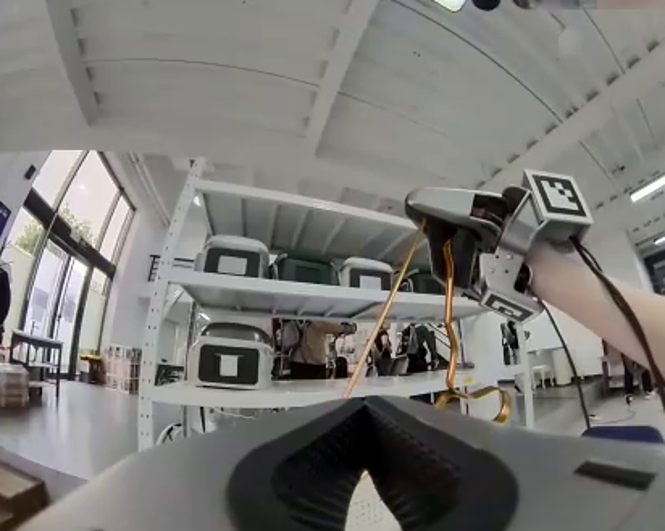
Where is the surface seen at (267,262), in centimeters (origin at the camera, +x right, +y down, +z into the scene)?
(-29.1, -1.6, 107.5)

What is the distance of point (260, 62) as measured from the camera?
51.04 inches

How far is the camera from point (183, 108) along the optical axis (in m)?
1.551

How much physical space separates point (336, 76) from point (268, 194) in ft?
2.903

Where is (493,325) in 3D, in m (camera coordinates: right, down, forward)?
(1.210, 0.443, 1.584)

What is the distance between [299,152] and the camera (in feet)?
6.158

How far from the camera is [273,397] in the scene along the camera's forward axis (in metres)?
0.750

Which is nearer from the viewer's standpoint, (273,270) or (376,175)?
(273,270)

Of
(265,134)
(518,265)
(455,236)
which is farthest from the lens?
(265,134)

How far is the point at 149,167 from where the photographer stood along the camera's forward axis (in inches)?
162.13

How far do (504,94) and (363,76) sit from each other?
105.1 cm

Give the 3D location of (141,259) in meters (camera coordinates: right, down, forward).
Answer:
(-4.083, -0.187, 4.540)

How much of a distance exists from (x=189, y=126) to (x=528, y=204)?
2.234 m

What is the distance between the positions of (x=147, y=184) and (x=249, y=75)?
4.566 meters

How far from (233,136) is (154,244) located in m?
4.711

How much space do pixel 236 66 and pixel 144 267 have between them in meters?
4.962

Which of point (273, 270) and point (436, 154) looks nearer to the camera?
point (273, 270)

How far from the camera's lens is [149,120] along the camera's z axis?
156.2cm

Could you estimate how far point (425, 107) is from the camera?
158.8 centimetres

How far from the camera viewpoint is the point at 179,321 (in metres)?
5.673

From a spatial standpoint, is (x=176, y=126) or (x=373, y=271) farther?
(x=176, y=126)

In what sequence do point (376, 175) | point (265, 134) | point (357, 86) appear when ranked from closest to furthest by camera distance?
point (357, 86) → point (265, 134) → point (376, 175)

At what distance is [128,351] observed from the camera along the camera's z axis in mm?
3625
